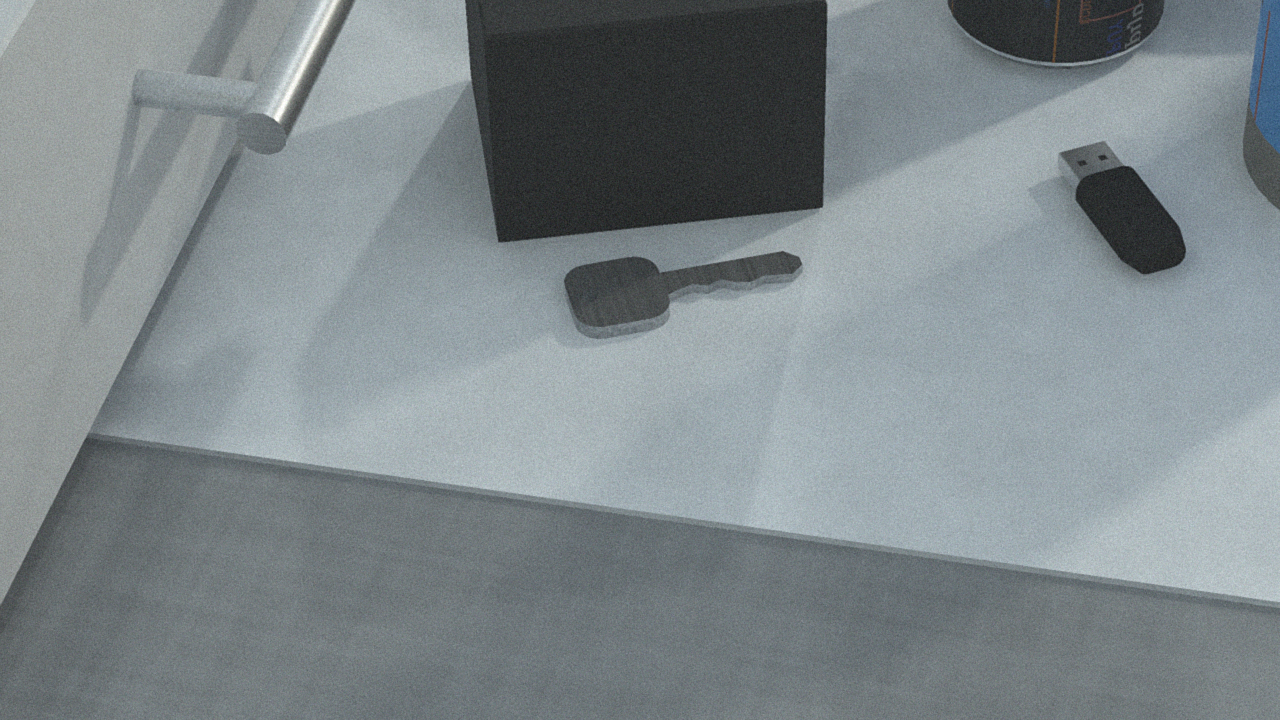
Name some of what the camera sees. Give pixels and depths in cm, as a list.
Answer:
- box [647, 111]: 69.4 cm

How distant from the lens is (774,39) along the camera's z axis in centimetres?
68.6

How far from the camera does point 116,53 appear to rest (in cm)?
63.9

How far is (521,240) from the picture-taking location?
71.5cm

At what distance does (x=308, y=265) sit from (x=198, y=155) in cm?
3.6

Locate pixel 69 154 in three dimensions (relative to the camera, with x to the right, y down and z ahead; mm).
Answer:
(-113, -41, 621)

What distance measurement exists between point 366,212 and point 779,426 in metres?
0.119

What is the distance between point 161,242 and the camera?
68.2 centimetres

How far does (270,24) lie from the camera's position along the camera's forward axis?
737 mm

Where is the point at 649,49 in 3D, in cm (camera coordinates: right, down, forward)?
(0.2, -6.8, 68.3)

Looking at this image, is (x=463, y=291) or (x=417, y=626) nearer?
(x=417, y=626)

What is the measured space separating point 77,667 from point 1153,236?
0.254 metres

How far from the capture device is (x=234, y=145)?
0.743 metres

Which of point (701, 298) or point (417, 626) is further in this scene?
point (701, 298)

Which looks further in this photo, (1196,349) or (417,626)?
(1196,349)

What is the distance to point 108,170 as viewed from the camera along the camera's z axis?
0.644 m

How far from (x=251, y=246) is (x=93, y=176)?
0.275ft

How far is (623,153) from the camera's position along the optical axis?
2.300 feet
